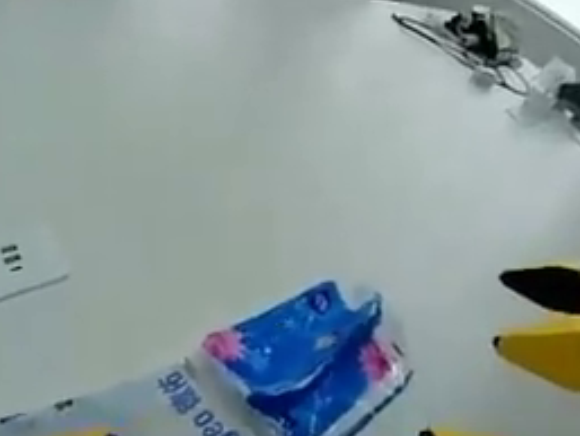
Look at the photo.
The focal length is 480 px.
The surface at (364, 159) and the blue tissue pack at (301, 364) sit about 32.0 centimeters from each other.
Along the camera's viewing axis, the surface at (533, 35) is 180.1 centimeters out.
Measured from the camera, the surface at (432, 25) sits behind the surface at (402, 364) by 89.3 centimeters.
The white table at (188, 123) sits 50.2 centimeters from the camera.
